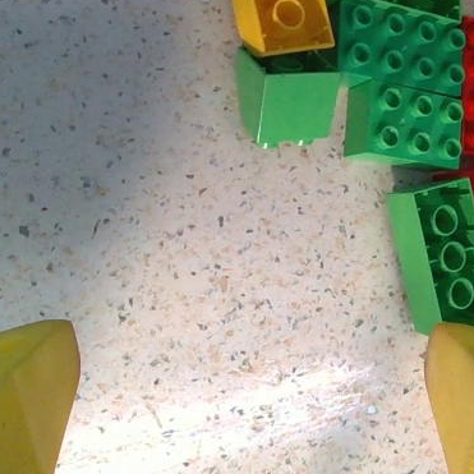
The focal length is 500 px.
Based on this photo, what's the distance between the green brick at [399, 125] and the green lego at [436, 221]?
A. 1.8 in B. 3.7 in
A

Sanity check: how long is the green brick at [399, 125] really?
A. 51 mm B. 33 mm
A

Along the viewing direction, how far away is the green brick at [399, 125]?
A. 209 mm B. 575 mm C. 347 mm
A

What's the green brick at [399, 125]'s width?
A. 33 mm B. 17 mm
A

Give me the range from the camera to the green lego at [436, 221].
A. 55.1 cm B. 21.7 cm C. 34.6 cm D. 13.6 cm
B

